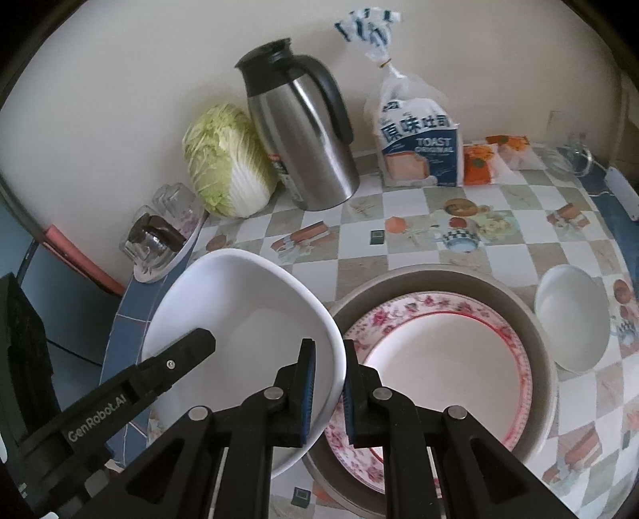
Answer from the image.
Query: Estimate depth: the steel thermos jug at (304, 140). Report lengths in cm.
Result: 29.8 cm.
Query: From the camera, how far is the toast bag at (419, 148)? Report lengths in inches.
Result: It's roughly 11.1 in from the lens.
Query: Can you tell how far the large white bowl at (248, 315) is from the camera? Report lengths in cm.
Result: About 15.3 cm from the camera.
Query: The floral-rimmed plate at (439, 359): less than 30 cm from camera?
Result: yes
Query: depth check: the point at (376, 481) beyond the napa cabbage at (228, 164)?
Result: no
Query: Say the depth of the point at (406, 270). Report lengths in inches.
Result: 8.9 in or so.
